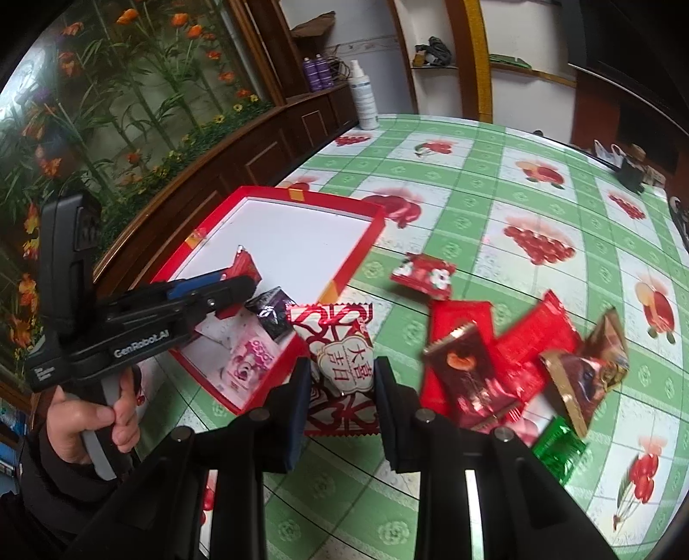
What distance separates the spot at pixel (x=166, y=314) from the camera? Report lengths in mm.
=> Close to 118 mm.
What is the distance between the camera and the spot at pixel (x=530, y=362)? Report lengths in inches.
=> 6.2 in, roughly.
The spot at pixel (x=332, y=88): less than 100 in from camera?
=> Yes.
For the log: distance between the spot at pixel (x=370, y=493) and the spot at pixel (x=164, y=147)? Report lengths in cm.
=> Roughly 119.7 cm in a straight line.
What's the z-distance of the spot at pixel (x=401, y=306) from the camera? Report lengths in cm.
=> Around 24.3 cm.
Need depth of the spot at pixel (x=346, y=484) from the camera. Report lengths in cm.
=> Estimated at 16.5 cm.
